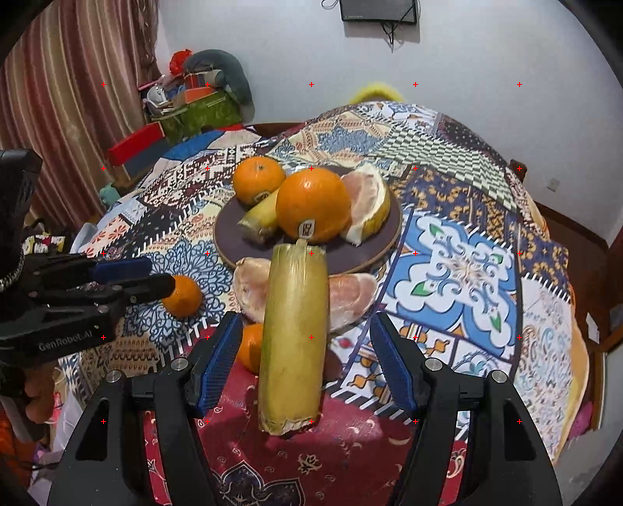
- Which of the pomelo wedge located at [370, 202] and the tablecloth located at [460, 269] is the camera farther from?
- The pomelo wedge
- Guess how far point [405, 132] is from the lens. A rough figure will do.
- 0.43 metres
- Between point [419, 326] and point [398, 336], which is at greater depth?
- Point [419, 326]
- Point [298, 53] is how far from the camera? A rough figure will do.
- 1.05 metres
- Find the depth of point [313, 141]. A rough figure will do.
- 0.43 metres
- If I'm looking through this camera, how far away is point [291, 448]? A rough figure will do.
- 0.11 metres
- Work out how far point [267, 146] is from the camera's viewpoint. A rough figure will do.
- 0.40 metres
